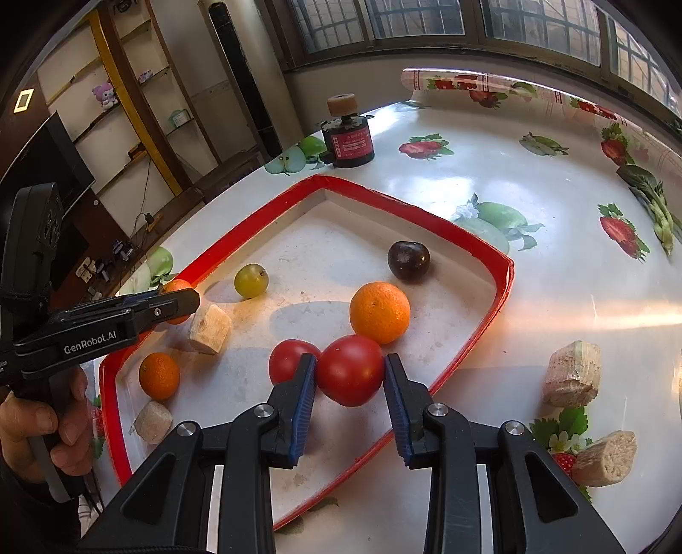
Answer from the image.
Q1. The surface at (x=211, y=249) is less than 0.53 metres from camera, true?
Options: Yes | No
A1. Yes

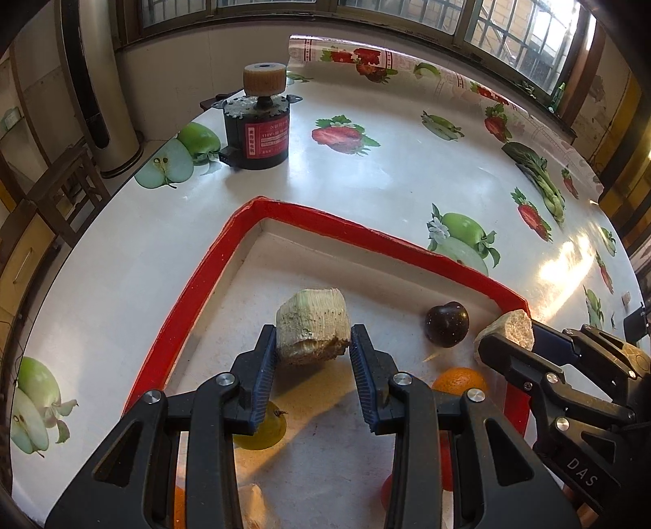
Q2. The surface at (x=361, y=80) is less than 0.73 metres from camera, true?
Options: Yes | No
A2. Yes

